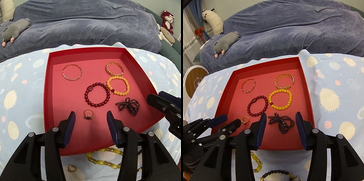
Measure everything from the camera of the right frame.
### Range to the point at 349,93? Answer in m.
0.173

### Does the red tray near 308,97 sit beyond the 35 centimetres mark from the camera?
No.

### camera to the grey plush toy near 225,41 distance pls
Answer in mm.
831

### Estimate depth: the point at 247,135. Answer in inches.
2.8

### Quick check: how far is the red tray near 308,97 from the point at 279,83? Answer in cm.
11.7

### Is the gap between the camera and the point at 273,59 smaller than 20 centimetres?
No.

